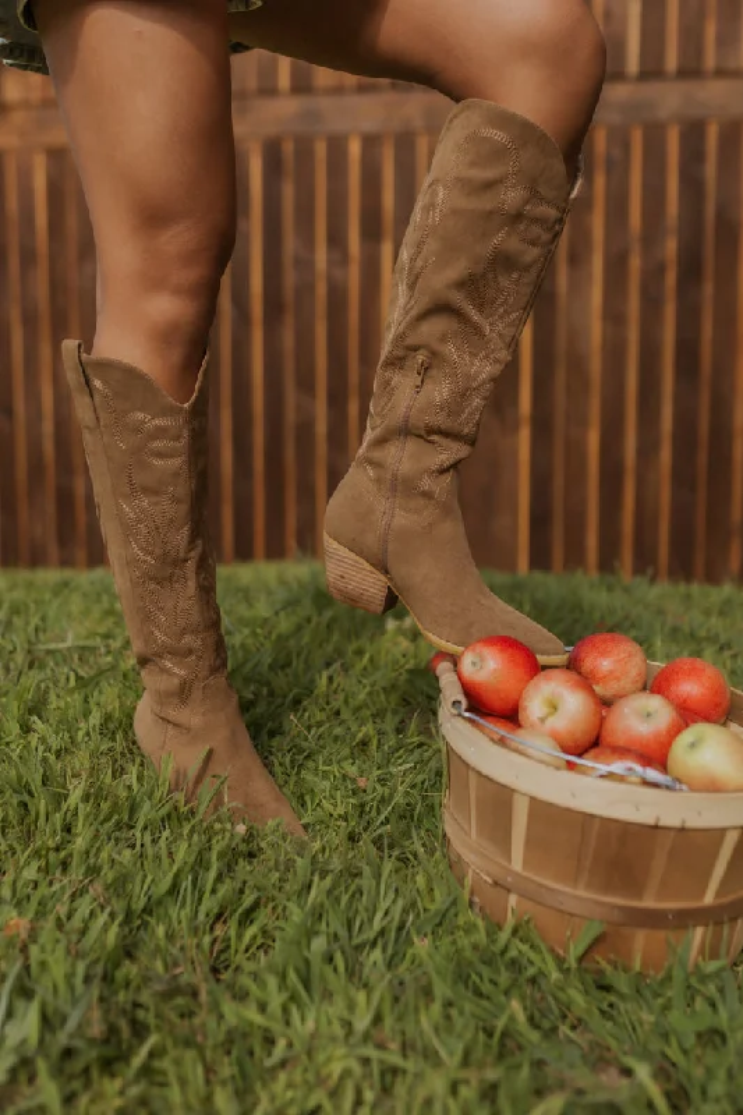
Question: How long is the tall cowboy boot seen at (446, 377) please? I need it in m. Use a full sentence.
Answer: The overall length of the tall cowboy boot seen at (446, 377) works out to 0.42 meters.

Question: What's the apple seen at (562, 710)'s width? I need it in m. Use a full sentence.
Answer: The width of the apple seen at (562, 710) is 0.06 meters.

